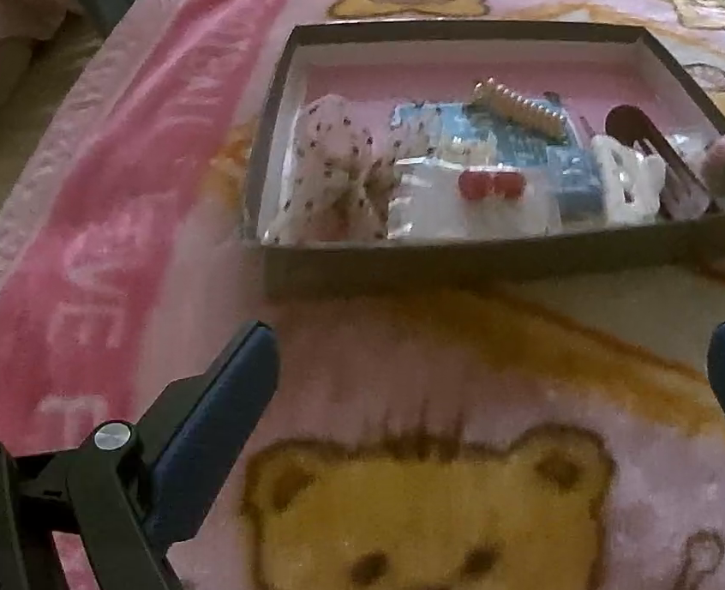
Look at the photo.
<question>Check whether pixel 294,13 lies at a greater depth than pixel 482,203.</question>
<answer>Yep</answer>
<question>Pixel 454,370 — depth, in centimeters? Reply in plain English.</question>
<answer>It's 24.0 cm away.</answer>
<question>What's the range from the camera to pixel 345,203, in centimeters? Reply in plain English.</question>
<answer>Somewhere near 28.1 cm.</answer>
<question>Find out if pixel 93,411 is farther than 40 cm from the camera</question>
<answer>Nope</answer>
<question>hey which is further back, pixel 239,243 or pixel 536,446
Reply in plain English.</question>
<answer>Farther: pixel 239,243</answer>
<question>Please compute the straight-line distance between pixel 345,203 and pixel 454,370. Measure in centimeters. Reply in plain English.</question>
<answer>roughly 10.6 cm</answer>
